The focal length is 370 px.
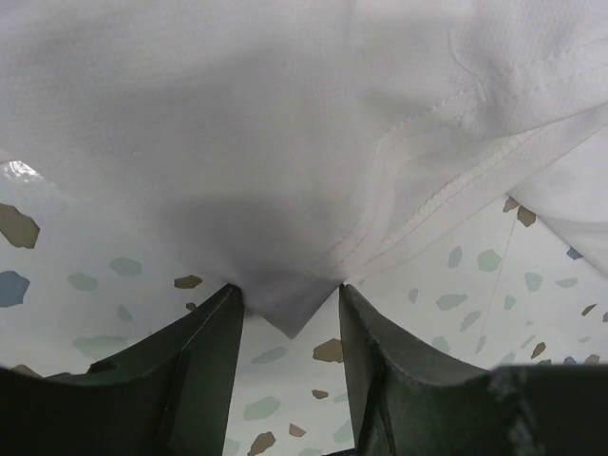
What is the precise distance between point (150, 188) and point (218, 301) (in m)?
0.041

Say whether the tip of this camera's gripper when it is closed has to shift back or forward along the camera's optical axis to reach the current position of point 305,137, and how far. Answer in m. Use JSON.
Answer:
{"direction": "back", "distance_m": 0.034}

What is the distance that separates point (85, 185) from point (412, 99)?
0.330ft

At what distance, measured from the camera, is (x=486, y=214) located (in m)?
0.165

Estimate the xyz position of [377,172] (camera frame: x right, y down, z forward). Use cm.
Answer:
(2.5, -2.2, 13.6)

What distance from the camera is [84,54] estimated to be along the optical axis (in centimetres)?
7.9

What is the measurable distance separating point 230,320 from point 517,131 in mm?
107

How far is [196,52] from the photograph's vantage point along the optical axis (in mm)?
85

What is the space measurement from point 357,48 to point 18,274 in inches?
5.26

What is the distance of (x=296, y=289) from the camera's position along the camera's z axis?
5.94 inches

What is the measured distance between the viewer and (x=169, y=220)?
0.407ft

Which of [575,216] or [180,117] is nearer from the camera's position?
[180,117]

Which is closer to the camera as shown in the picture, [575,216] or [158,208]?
[158,208]

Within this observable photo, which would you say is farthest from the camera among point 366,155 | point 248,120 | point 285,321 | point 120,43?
point 285,321

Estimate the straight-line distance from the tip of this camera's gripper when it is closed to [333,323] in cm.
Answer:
3.5

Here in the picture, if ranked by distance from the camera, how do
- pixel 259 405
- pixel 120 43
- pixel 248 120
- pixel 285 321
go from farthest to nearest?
pixel 259 405
pixel 285 321
pixel 248 120
pixel 120 43

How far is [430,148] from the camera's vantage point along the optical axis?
130mm

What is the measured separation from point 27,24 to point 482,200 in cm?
14.2

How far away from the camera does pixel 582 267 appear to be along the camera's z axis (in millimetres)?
197

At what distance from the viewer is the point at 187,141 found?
10.3 centimetres

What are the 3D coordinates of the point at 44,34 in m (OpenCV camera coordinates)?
(-0.055, -0.041, 0.076)

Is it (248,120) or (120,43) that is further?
(248,120)

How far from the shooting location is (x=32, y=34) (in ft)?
0.251

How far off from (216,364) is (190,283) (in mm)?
49

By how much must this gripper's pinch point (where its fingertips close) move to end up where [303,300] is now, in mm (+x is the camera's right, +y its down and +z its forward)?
(5, 4, 6)

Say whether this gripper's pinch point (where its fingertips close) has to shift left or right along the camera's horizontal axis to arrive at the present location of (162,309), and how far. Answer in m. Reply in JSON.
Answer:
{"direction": "left", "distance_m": 0.050}

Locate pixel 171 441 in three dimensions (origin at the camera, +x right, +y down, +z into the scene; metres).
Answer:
(-0.026, 0.039, 0.069)
